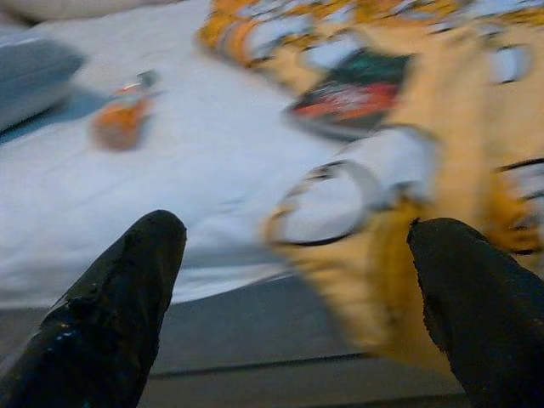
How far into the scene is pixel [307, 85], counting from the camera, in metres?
Around 0.483m.

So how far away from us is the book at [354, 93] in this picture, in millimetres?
Around 436mm.

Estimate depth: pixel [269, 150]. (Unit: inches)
Around 17.0in.

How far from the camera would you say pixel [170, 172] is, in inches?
Around 17.2in.

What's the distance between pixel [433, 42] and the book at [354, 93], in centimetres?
Around 11.8cm.

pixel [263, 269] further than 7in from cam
Yes.

